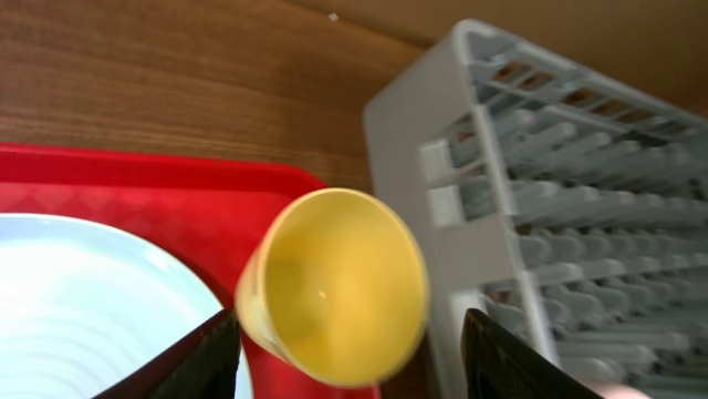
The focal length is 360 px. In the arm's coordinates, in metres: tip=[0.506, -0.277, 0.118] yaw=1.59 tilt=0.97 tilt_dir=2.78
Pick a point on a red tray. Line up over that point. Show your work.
Red tray: at (200, 205)
Where the gripper would land: (245, 342)
Error right in the image ≈ -0.034 m
Error up in the image ≈ 0.072 m
Image right, in the arm's axes = (cos(yaw), sin(yaw)) = (cos(1.59), sin(1.59)) = (-0.019, 1.000)
Image up, in the arm's axes = (-sin(yaw), cos(yaw)) = (-1.000, -0.019)
Move = error right * image right + error up * image up = -0.034 * (-0.019, 1.000) + 0.072 * (-1.000, -0.019) = (-0.071, -0.035) m
Goal = tip + move = (0.506, -0.277) + (-0.071, -0.035) = (0.435, -0.312) m
Distance to move = sqrt((-0.071)^2 + (-0.035)^2) = 0.079 m
Lined up before the move (within 0.02 m)? 0.079 >= 0.02, so no
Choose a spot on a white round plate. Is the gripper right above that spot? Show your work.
White round plate: at (104, 299)
Where the gripper would land: (245, 342)
Error right in the image ≈ -0.068 m
Error up in the image ≈ 0.016 m
Image right, in the arm's axes = (cos(yaw), sin(yaw)) = (cos(1.59), sin(1.59)) = (-0.019, 1.000)
Image up, in the arm's axes = (-sin(yaw), cos(yaw)) = (-1.000, -0.019)
Move = error right * image right + error up * image up = -0.068 * (-0.019, 1.000) + 0.016 * (-1.000, -0.019) = (-0.015, -0.068) m
Goal = tip + move = (0.506, -0.277) + (-0.015, -0.068) = (0.491, -0.345) m
Distance to move = sqrt((-0.015)^2 + (-0.068)^2) = 0.070 m
Lined up (within 0.02 m)? 0.070 >= 0.02, so no
